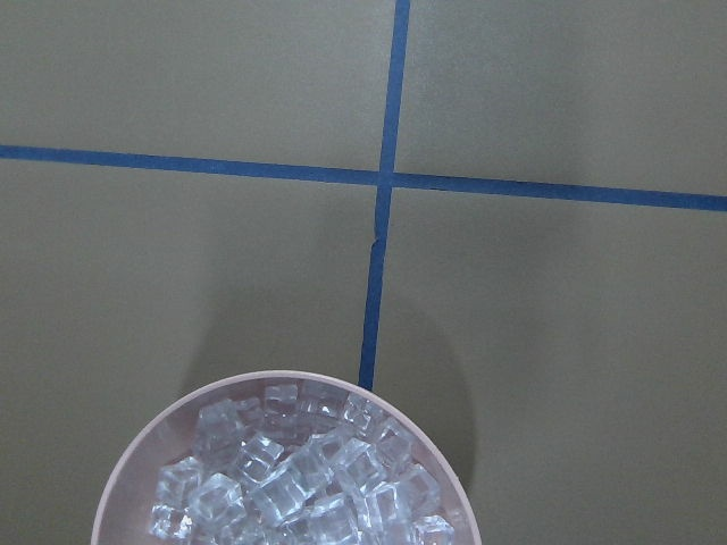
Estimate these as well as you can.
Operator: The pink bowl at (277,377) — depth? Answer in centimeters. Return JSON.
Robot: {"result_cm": 26.8}
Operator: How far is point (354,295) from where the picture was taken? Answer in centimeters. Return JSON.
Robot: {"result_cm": 36.3}
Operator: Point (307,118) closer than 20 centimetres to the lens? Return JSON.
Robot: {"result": false}
